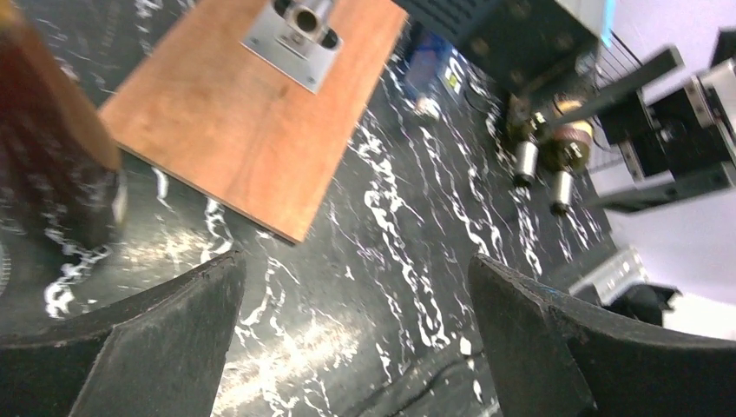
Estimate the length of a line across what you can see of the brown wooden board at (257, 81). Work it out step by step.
True span ≈ 22.4 cm
Opposite edges: (163, 38), (354, 126)
Apparent span = sqrt((354 - 163)^2 + (126 - 38)^2) = 210 px
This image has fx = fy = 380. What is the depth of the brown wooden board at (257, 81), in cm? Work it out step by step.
Depth = focal length * true span / apparent span = 380 * 22.4 / 210 = 40.5 cm
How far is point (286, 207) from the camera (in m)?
0.400
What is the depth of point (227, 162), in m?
0.380
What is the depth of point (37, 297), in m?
0.291
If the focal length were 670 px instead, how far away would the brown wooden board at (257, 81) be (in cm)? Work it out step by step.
Depth = focal length * true span / apparent span = 670 * 22.4 / 210 = 71.5 cm
